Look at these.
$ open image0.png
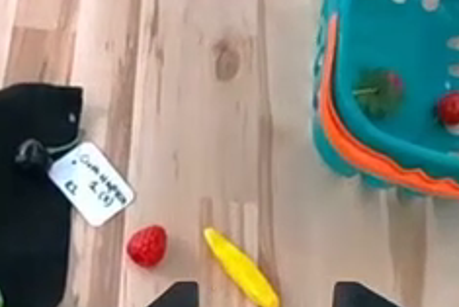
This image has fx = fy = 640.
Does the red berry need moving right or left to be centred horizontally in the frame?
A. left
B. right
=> A
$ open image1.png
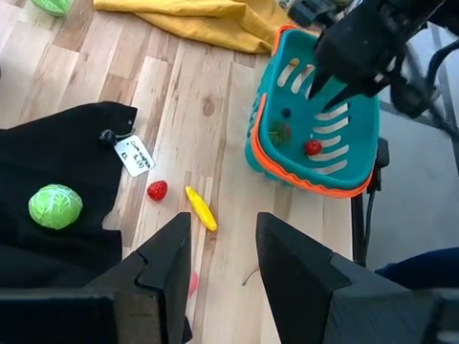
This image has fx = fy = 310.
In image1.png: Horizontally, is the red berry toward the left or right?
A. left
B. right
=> B
